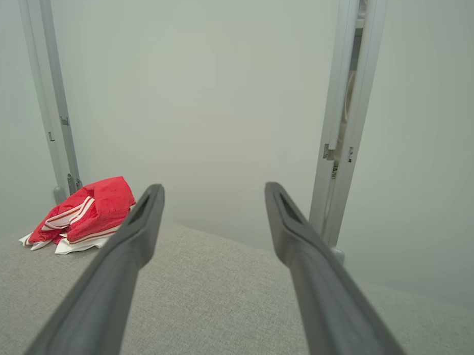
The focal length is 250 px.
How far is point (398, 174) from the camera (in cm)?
51.9
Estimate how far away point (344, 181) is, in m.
0.579
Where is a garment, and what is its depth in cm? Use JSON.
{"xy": [95, 209], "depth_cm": 43.6}
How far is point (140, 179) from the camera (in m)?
0.926
